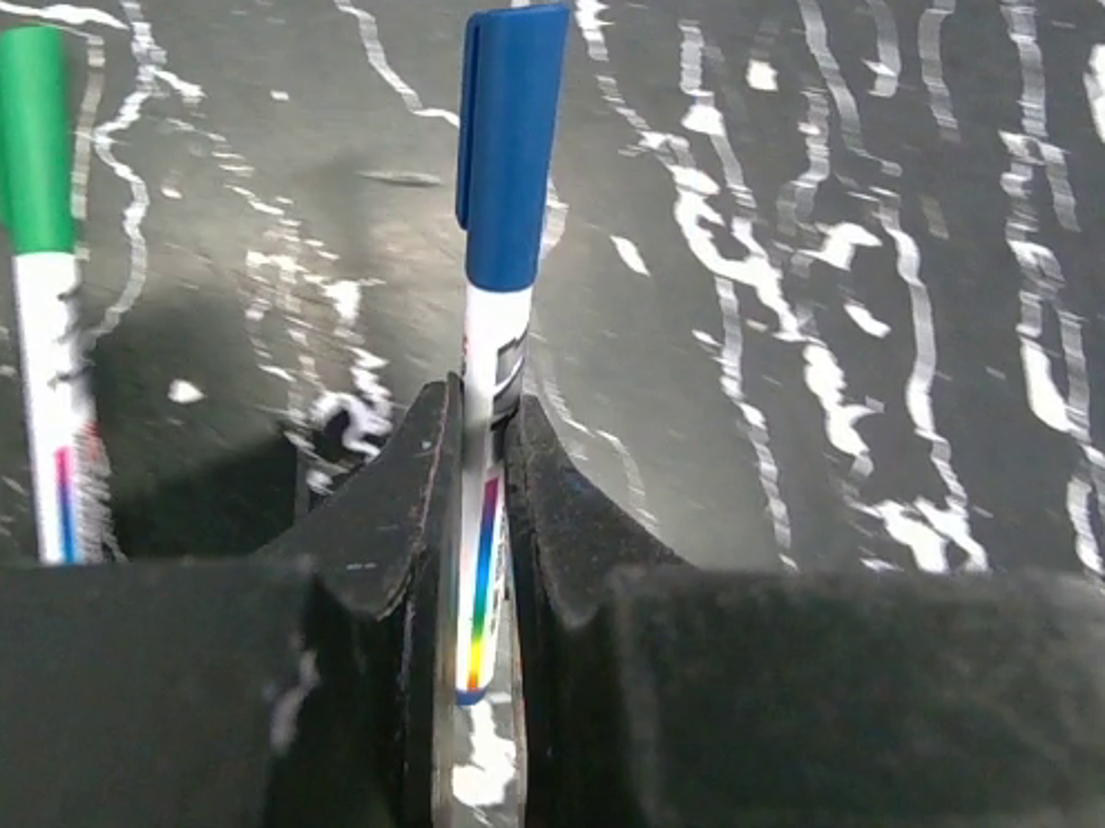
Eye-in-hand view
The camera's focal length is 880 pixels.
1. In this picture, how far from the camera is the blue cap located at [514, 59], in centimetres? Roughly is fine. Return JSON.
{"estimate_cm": 11}
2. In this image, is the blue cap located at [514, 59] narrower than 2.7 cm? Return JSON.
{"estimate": true}
